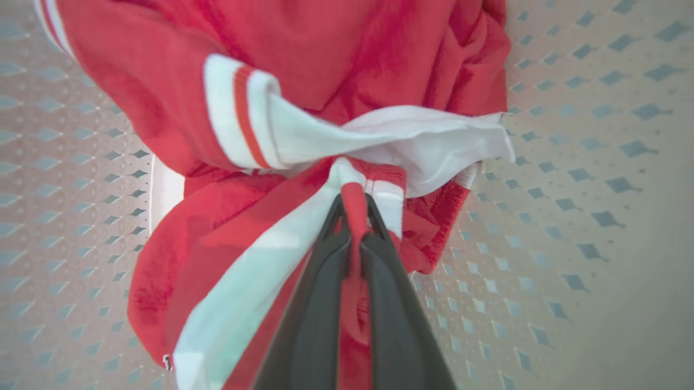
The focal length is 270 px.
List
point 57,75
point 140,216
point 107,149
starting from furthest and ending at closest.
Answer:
1. point 140,216
2. point 107,149
3. point 57,75

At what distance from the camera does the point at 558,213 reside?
12.5 centimetres

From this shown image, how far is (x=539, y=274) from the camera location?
12.9 cm

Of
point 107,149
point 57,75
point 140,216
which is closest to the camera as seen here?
point 57,75

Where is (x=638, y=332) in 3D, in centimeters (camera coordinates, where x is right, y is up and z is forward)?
(10.0, -5.0, 8.4)

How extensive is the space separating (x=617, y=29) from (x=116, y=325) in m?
0.27

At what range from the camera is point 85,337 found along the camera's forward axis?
0.12m

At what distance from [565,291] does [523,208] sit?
4.6cm

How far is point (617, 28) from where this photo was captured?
10.3 cm

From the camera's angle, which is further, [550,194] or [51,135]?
[550,194]

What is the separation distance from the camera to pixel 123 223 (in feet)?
0.44

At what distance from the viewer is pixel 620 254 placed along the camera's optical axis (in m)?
0.10

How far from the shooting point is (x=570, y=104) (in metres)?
0.13

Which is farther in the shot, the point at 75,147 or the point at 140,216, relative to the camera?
the point at 140,216

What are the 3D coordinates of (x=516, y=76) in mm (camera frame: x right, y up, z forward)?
(103, 67, 159)

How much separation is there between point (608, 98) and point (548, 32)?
5.1cm

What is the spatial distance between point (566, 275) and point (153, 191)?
0.703ft

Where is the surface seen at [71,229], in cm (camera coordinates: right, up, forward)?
(-12.0, -1.9, 10.9)

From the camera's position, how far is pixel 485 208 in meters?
0.17

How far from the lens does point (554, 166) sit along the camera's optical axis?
131mm

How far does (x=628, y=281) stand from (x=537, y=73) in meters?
0.11

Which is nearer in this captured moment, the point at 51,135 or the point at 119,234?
the point at 51,135

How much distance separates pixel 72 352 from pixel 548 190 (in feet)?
0.77
